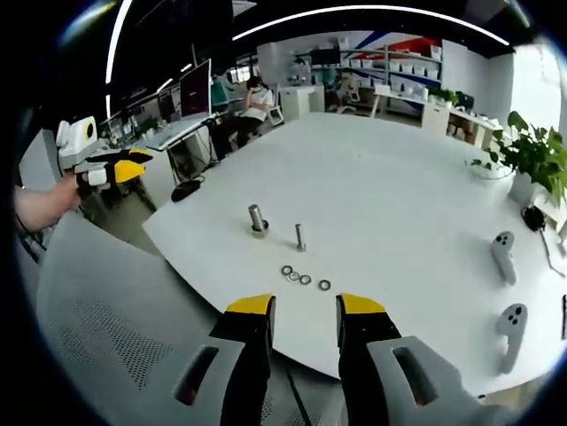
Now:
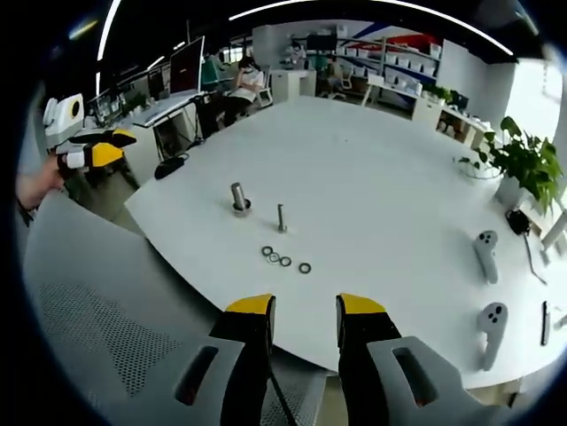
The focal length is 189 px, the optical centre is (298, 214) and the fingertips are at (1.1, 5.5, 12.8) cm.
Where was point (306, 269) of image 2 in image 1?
[326, 285]
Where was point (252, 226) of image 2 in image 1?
[271, 246]
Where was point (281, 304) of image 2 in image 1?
[296, 318]
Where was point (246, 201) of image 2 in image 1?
[264, 221]
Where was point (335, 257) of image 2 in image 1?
[354, 273]
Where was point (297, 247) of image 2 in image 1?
[316, 265]
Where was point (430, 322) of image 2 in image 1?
[444, 331]
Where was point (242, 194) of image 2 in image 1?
[260, 216]
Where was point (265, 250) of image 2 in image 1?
[284, 270]
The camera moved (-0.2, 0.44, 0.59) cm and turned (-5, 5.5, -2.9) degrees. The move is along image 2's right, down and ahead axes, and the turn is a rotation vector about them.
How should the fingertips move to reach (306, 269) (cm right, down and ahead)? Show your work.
In image 1: (326, 285)
Lens distortion: small
Without the rotation = (326, 285) rotated by (5, -5.5, 2.9) degrees = (304, 267)
Shift in x = 304 - 306 = -2 px, too small to triangulate
Depth ≈ 28.0 cm
Right of the camera ≈ 1.2 cm
Down from the camera ≈ 8.3 cm
From the fingertips = (right, down, depth) - fingertips = (1.2, 8.3, 28.0) - (1.1, 5.5, 12.8) = (0.1, 2.8, 15.2) cm
Between the fingers? no
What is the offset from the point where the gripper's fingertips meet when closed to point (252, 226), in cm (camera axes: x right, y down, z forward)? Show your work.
In image 1: (271, 246)
Lens distortion: small
Without the rotation = (271, 246) rotated by (5, -5.5, 2.9) degrees = (251, 228)
Shift in y = 228 - 226 = 2 px, too small to triangulate
Depth ≈ 33.6 cm
Right of the camera = (x - centre x) · depth / focal length = (252 - 298) · 33.6 / 189 = -8.2 cm
Down from the camera = (y - centre y) · depth / focal length = (226 - 214) · 33.6 / 189 = 2.1 cm
From the fingertips = (right, down, depth) - fingertips = (-8.2, 2.1, 33.6) - (1.1, 5.5, 12.8) = (-9.3, -3.4, 20.8) cm
Between the fingers? no
